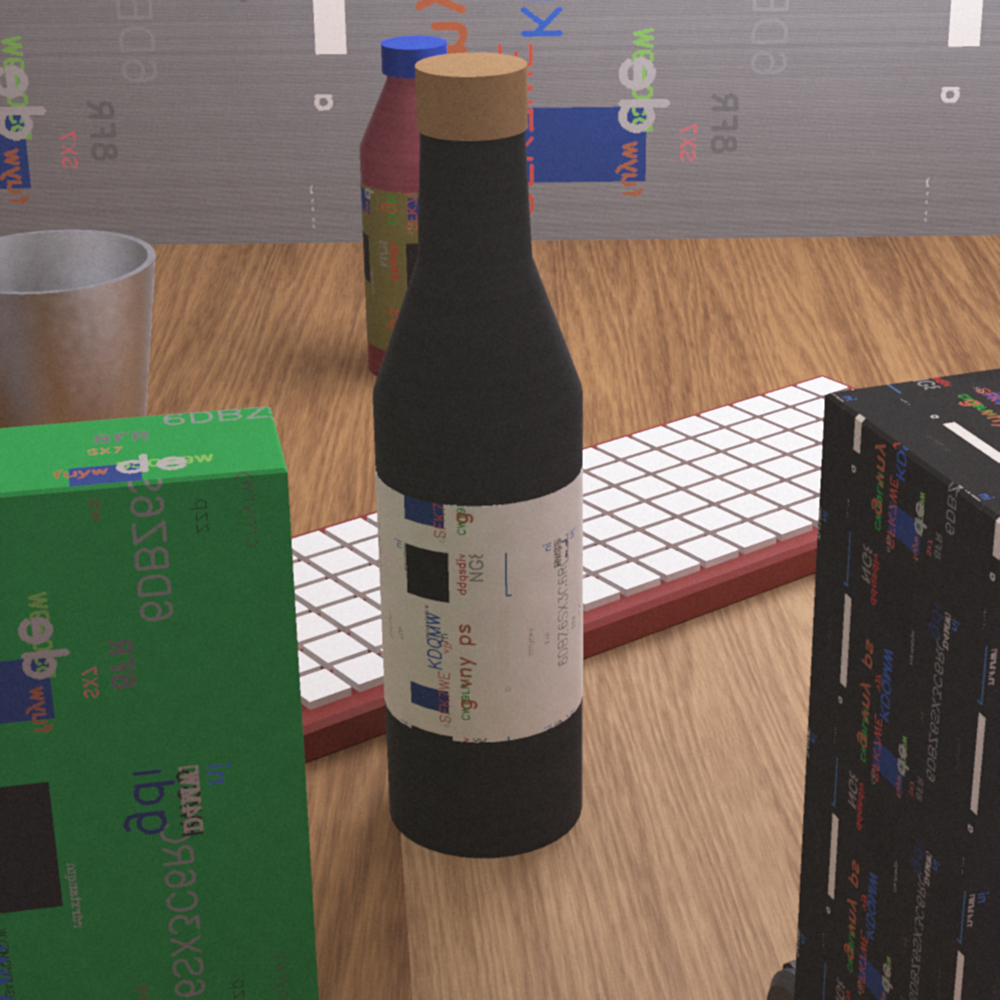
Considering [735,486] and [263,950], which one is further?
[735,486]

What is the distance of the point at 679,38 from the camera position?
1164mm

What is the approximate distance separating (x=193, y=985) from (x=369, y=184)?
53.9cm

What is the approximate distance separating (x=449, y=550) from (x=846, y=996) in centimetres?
19.0

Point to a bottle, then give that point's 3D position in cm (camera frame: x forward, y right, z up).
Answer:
[479, 494], at (58.7, -0.6, 0.2)

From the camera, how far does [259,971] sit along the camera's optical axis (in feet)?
1.65

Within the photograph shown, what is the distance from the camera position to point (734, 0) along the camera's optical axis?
1.16m

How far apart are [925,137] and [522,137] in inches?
26.08

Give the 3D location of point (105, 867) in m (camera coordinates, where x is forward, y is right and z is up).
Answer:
(0.484, -0.090, -0.084)

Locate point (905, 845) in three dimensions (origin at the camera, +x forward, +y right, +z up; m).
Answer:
(0.417, 0.079, -0.068)

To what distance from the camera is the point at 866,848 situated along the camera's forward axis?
434 millimetres

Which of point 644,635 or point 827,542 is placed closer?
point 827,542

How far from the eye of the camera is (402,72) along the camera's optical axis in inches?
37.59

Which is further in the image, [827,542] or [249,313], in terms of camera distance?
[249,313]

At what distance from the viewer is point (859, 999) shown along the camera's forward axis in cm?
44.7

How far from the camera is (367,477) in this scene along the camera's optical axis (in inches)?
35.48

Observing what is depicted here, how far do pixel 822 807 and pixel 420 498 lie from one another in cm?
18.1

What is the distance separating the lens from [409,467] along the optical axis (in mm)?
591
